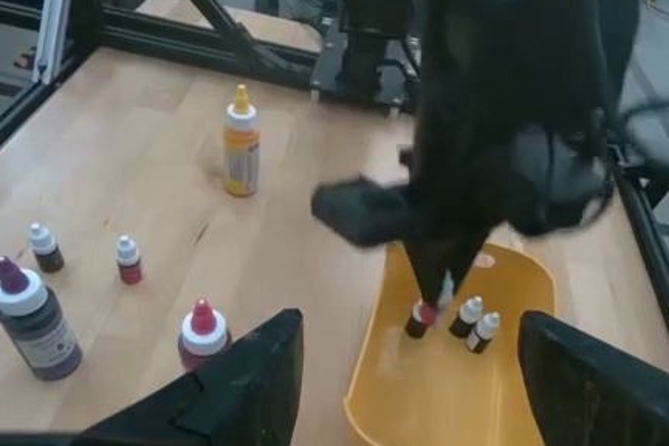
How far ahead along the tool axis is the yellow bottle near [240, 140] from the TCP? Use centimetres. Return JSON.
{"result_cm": 39.3}

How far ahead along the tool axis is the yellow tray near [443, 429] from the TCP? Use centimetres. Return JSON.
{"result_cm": 22.8}

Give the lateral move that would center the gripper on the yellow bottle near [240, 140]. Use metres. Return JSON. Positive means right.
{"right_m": -0.123}

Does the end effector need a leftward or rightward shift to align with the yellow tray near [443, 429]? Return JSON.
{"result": "right"}

